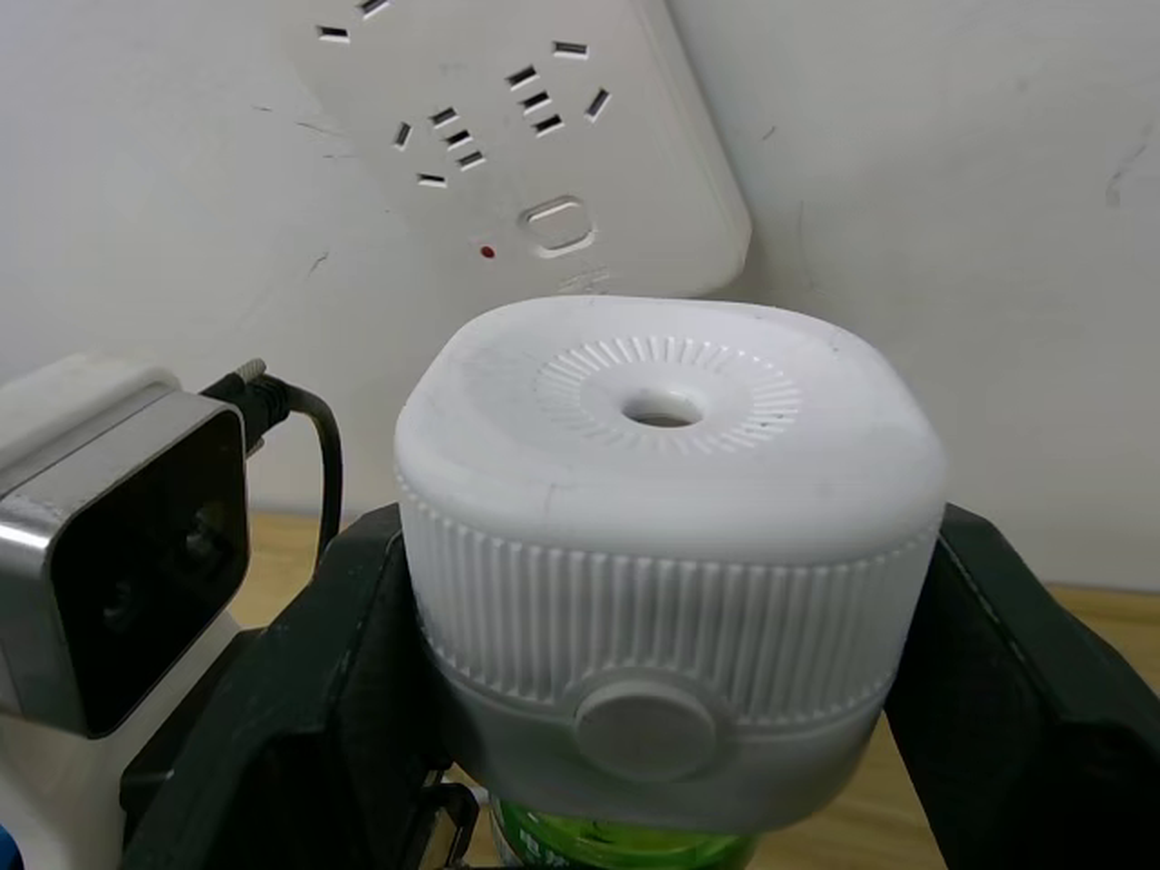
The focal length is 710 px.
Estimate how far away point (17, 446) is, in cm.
9.1
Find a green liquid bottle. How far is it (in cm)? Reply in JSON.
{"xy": [530, 838], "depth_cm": 8.2}
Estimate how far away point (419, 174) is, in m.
0.202
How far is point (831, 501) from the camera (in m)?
0.060
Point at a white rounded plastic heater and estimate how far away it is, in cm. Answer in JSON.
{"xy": [675, 502], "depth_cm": 6.0}
